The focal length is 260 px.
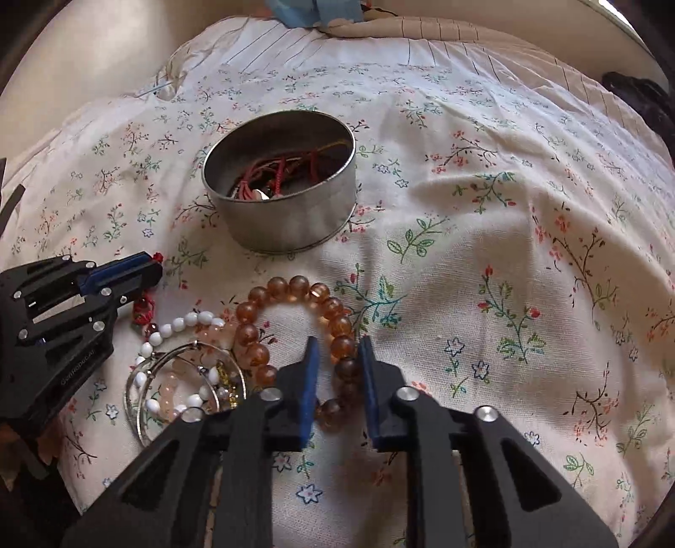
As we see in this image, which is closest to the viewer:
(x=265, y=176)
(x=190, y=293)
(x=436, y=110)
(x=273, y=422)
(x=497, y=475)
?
(x=497, y=475)

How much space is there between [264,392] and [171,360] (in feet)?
0.274

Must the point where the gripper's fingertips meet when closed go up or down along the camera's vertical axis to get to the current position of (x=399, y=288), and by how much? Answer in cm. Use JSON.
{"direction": "up", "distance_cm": 3.4}

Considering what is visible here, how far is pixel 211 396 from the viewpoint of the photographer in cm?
11.0

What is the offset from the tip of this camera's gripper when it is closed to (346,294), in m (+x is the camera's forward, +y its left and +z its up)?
(0.007, -0.003, 0.030)

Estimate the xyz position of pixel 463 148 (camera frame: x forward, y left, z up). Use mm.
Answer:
(161, -95, 102)

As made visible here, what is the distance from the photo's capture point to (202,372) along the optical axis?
0.115 metres

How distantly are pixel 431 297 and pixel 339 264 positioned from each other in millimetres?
55

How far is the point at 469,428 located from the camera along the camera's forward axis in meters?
0.063

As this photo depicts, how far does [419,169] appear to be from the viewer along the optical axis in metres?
0.177

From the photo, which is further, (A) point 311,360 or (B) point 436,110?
(B) point 436,110

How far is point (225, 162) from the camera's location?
0.158 m

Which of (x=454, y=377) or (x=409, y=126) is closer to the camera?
(x=454, y=377)

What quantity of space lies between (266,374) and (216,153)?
0.477 feet

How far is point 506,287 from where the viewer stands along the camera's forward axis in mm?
117

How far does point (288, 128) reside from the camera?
16.8cm

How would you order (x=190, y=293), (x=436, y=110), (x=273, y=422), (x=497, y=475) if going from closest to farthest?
(x=497, y=475) → (x=273, y=422) → (x=190, y=293) → (x=436, y=110)

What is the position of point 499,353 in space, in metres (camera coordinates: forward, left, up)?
(0.106, -0.078, -0.034)

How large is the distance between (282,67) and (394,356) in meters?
0.584

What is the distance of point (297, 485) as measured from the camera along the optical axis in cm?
7.7

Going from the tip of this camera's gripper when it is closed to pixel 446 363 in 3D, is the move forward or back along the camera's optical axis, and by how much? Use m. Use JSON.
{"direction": "back", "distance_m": 0.021}

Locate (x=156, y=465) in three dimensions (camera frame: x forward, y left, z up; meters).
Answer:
(0.044, 0.050, -0.050)

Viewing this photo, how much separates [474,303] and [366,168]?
0.428 feet

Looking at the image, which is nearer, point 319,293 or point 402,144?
point 319,293

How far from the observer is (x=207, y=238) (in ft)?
0.541

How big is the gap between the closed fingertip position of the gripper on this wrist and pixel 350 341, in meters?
0.016

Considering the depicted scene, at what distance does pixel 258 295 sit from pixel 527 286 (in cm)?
14.4
